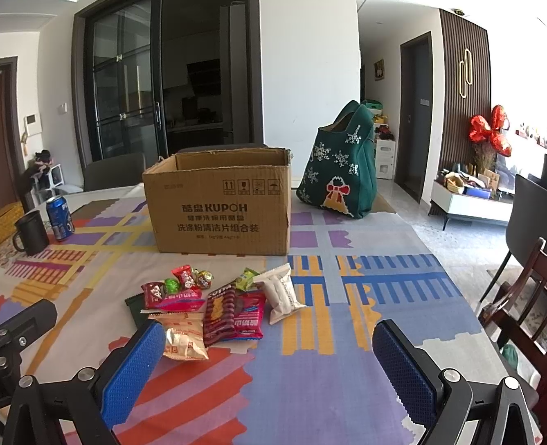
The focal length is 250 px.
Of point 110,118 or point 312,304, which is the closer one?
point 312,304

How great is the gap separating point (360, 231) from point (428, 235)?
1.919 m

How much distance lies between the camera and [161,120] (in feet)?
5.219

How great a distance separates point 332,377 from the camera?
0.692ft

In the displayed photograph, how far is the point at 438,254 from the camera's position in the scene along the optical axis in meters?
1.696

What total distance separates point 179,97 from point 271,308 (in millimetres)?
3899

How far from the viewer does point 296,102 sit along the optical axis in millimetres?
1417

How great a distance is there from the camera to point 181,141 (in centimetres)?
345.5

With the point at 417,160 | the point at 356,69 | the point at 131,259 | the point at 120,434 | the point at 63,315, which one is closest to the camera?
the point at 120,434

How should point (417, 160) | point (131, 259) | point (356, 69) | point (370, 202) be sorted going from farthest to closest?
point (417, 160), point (356, 69), point (370, 202), point (131, 259)

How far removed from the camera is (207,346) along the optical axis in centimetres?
24.6

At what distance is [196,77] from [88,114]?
2.061 m

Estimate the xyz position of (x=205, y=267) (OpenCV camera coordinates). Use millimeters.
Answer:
(-107, 71, 384)

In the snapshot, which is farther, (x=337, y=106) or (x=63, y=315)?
(x=337, y=106)

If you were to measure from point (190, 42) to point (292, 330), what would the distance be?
13.174 feet

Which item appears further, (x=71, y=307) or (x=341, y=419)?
(x=71, y=307)

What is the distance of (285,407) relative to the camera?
184 mm

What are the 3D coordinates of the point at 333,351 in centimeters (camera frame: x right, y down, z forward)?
(6.6, 13.7, 24.2)

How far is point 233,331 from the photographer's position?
245mm

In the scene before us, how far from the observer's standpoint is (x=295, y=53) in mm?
1279

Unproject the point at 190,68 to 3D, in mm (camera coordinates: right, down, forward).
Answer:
(-1191, -2309, 3082)

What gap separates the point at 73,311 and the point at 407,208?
2915mm

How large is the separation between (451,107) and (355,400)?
9.088ft
